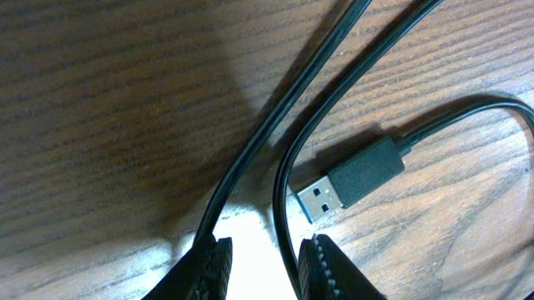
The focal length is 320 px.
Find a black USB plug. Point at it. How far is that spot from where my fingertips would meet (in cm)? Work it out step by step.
Where the fingertips would meet: at (262, 253), depth ≈ 9.5 cm
Black USB plug: at (374, 165), depth ≈ 11.2 cm
Forward = object depth - fingertip depth = 11.2 - 9.5 = 1.7 cm
Right of the fingertips ≈ 3.9 cm
Down from the fingertips ≈ -2.5 cm
Total distance = sqrt(forward^2 + right^2 + down^2) = sqrt(1.7^2 + 3.9^2 + (-2.5)^2) = 4.9 cm
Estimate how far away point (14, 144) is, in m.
0.083
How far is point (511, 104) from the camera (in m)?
0.131
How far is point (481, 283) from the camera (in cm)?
16.1
